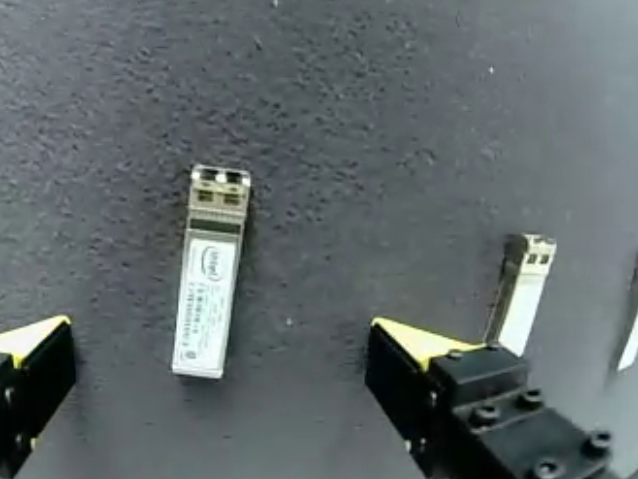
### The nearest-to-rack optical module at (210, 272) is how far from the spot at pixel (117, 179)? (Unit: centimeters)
about 3.4 cm

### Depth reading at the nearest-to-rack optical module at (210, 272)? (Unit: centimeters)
about 9.9 cm

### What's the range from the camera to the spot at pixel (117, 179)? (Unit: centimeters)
about 9.3 cm

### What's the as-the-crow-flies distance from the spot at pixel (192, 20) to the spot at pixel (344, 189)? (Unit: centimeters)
about 6.0 cm

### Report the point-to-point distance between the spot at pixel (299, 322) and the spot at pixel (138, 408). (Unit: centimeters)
about 5.4 cm

